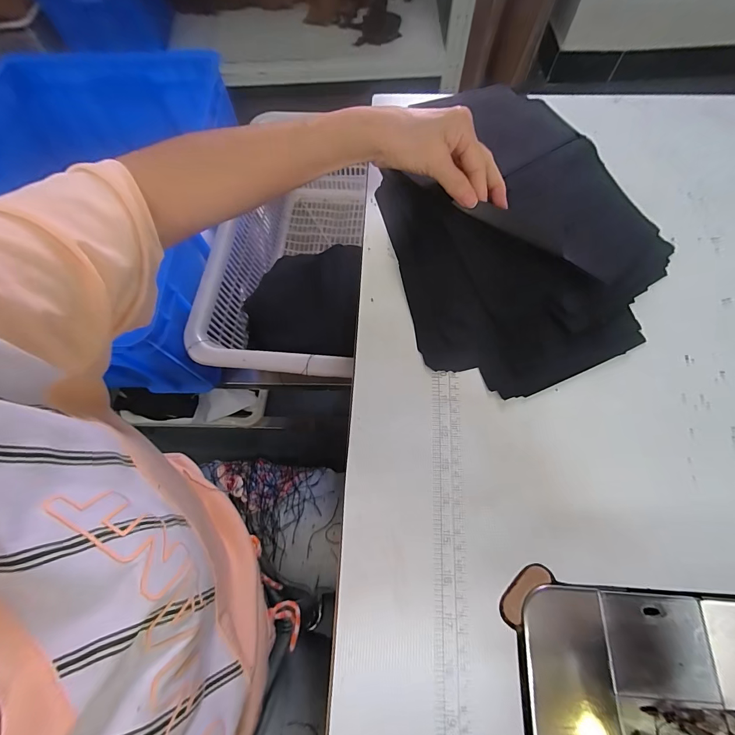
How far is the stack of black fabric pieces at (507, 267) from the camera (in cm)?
34.0
